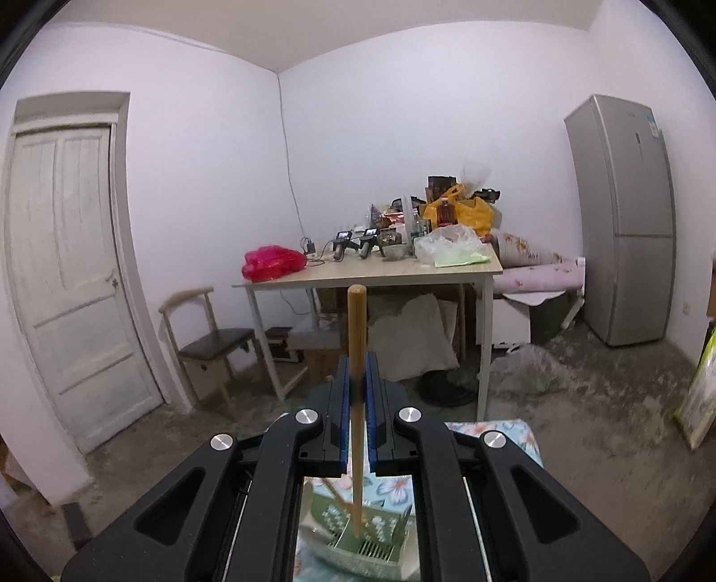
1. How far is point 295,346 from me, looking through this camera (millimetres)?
1461 mm
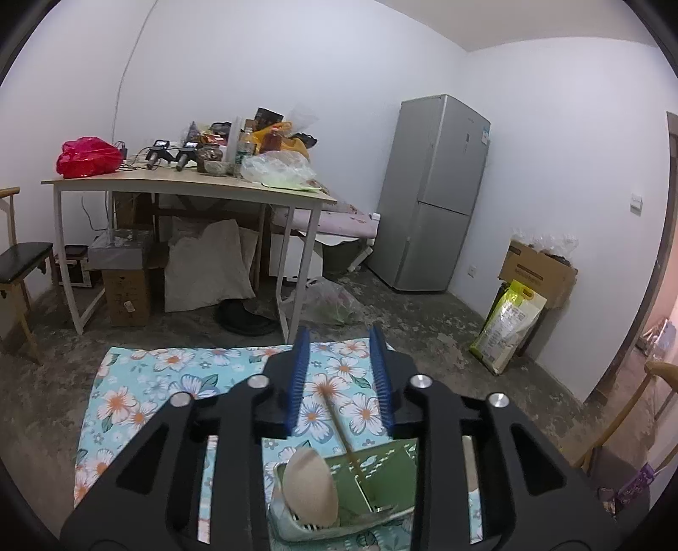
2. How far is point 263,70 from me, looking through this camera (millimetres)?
1530 mm
